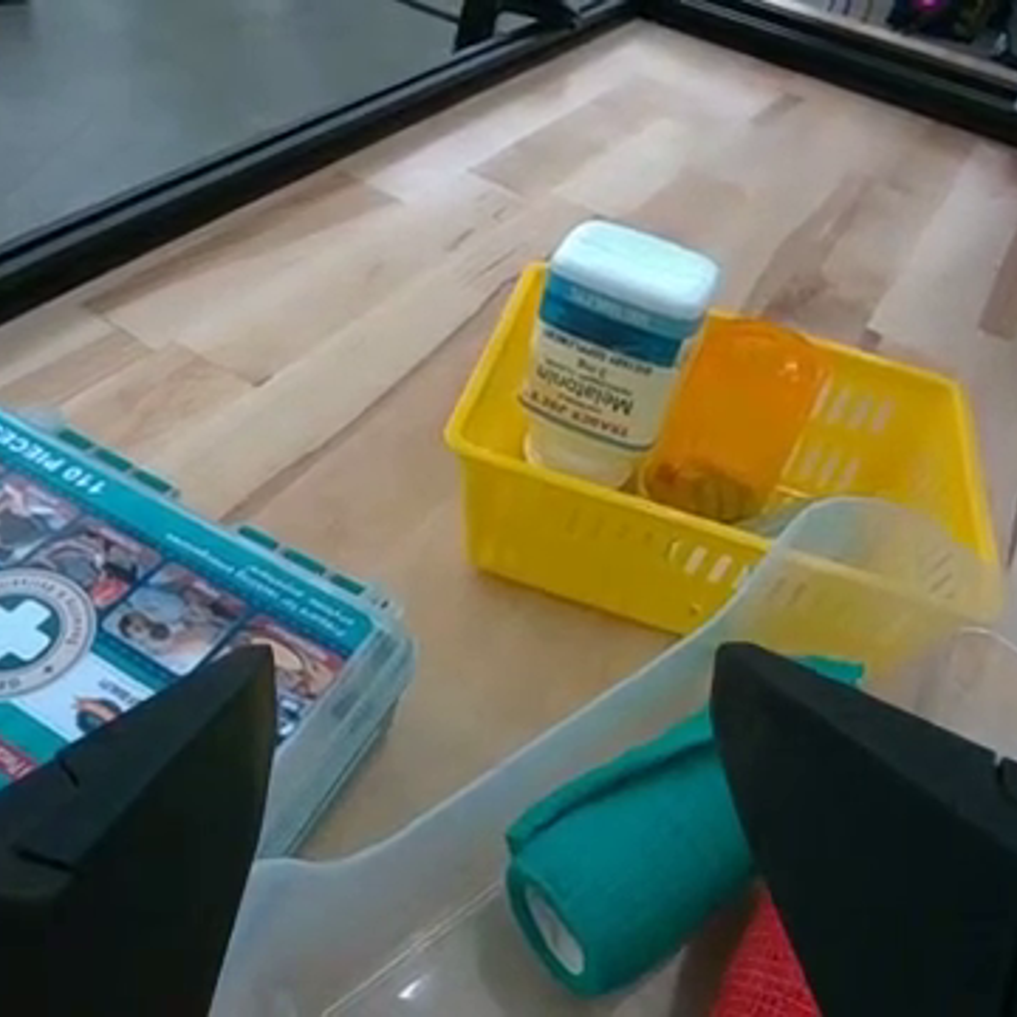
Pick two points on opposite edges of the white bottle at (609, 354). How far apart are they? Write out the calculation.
Physical span ≈ 4.4 cm
Edge pixels: (537, 330), (676, 377)
Span in the image = √((676 − 537)² + (377 − 330)²) = 147 px
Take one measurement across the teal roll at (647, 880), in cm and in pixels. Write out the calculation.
Physical span ≈ 4.1 cm
Edge pixels: (588, 772), (682, 943)
Span in the image = √((682 − 588)² + (943 − 772)²) = 195 px
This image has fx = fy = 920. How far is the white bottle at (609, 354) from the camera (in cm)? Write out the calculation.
Depth = focal length × physical span / span in the image = 920 × 4.4 / 147 = 27.5 cm
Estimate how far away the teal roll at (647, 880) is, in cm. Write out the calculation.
Depth = focal length × physical span / span in the image = 920 × 4.1 / 195 = 19.3 cm
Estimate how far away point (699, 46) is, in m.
0.688
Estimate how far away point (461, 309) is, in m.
0.394
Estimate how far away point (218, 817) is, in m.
0.084
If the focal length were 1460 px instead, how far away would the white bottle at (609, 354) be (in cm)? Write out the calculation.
Depth = focal length × physical span / span in the image = 1460 × 4.4 / 147 = 43.7 cm
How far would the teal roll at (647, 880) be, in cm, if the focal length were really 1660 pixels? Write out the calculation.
Depth = focal length × physical span / span in the image = 1660 × 4.1 / 195 = 34.9 cm
